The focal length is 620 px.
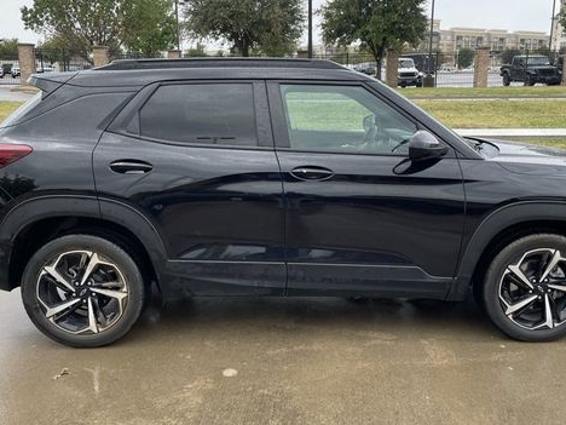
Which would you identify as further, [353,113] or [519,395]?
[353,113]

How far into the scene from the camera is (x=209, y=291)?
397 centimetres

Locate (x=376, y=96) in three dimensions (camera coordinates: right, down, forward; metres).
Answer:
(0.59, -0.73, 3.91)

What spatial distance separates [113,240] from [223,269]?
2.38 ft

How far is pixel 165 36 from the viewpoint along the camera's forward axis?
166ft

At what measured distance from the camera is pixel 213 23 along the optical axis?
32.0 m

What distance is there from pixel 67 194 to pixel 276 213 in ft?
4.17

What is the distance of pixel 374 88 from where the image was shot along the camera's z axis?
12.8ft

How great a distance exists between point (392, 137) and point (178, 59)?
4.95ft

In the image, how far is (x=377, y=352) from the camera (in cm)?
391

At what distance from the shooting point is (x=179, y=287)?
398 cm

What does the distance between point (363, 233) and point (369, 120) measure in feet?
2.40

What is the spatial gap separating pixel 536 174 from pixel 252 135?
1.77 metres

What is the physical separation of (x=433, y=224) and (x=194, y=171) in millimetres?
1495

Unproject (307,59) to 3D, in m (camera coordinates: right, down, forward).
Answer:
(0.17, -1.02, 4.16)

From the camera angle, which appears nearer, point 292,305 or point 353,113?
point 353,113

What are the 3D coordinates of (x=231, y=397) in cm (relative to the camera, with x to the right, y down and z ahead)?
(-28, 101, 342)

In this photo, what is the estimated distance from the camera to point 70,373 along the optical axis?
12.3 ft

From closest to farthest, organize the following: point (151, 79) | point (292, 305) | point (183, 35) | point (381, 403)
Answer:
point (381, 403)
point (151, 79)
point (292, 305)
point (183, 35)

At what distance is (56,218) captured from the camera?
13.0 feet

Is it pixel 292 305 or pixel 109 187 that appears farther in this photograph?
pixel 292 305

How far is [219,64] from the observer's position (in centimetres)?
408

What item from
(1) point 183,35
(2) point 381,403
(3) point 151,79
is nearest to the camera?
(2) point 381,403
